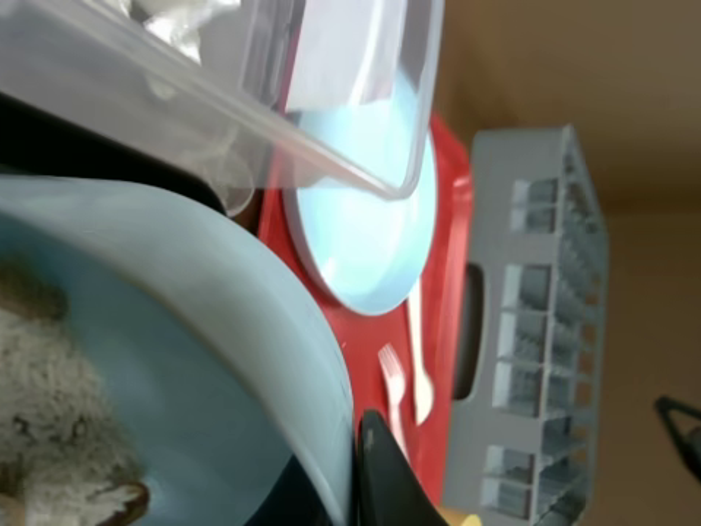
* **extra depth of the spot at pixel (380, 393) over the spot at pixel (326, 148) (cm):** 23.3
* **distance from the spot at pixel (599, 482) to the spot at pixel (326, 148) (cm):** 105.5
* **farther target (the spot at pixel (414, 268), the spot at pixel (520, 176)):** spot at pixel (520, 176)
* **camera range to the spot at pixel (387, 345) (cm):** 39.2
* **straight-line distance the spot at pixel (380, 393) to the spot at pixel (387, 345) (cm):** 3.9
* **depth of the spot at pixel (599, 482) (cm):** 94.2
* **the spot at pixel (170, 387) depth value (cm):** 10.7
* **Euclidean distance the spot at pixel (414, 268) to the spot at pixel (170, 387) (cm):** 29.6
